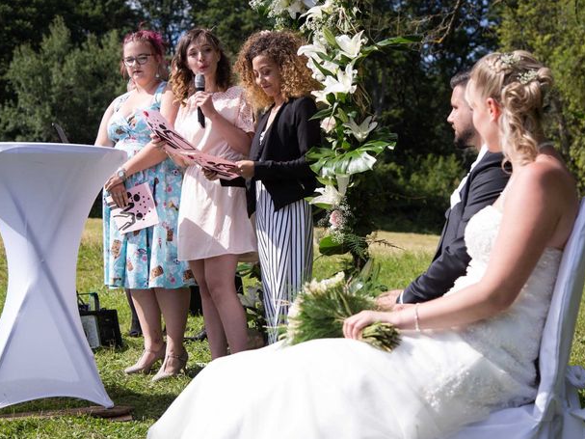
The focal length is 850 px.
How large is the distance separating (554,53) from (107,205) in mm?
21209

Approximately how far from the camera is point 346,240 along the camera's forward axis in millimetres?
4502

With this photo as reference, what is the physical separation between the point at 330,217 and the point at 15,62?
3272cm

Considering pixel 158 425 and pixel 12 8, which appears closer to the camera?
pixel 158 425

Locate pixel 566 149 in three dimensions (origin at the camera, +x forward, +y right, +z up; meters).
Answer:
(28.60, 9.19, 2.36)

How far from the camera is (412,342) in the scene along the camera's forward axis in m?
2.61

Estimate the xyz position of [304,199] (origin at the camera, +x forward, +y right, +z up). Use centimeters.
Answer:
(460, 6, 11)

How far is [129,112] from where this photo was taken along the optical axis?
5.47 metres

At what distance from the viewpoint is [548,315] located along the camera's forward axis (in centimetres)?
260

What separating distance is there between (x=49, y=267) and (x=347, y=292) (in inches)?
75.6

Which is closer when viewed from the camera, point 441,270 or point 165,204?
point 441,270

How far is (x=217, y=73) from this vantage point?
518 cm

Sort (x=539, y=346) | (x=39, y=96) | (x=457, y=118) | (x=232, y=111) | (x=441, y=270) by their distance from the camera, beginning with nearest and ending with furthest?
(x=539, y=346) < (x=441, y=270) < (x=457, y=118) < (x=232, y=111) < (x=39, y=96)

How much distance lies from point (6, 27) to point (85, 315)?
36490 mm

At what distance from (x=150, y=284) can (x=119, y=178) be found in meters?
0.68

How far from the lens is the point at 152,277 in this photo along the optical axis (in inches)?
207

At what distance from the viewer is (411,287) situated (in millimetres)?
3245

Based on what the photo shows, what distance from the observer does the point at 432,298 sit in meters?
3.19

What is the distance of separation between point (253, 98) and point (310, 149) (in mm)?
633

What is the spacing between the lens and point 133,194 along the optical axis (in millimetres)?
5308

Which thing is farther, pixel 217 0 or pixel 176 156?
pixel 217 0

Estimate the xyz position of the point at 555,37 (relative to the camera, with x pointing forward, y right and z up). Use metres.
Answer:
(26.66, 8.24, 5.71)

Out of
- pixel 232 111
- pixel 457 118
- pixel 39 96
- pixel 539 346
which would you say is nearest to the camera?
pixel 539 346
